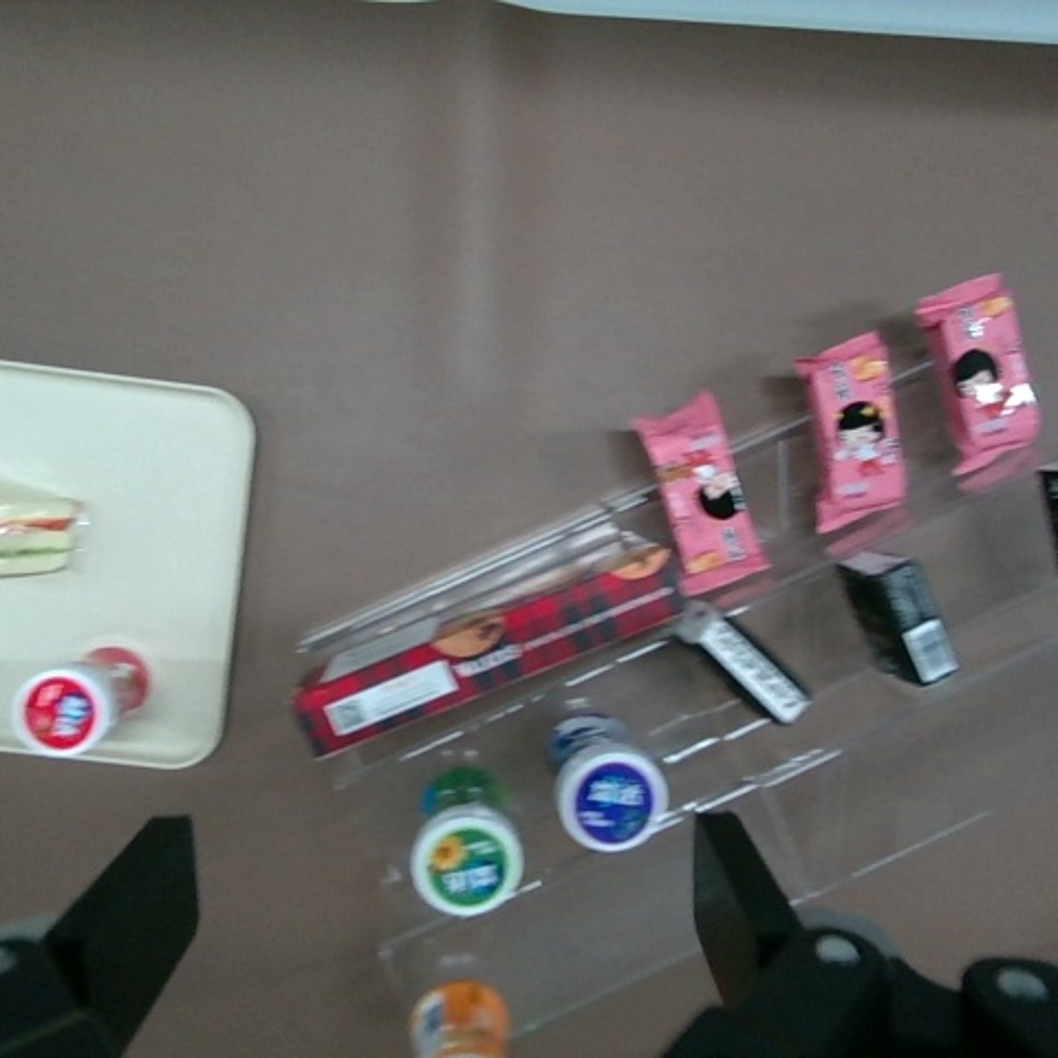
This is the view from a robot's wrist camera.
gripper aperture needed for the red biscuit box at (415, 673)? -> Approx. 0.045 m.
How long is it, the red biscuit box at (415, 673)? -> Approx. 0.235 m.
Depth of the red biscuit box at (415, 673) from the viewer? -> Approx. 0.494 m.
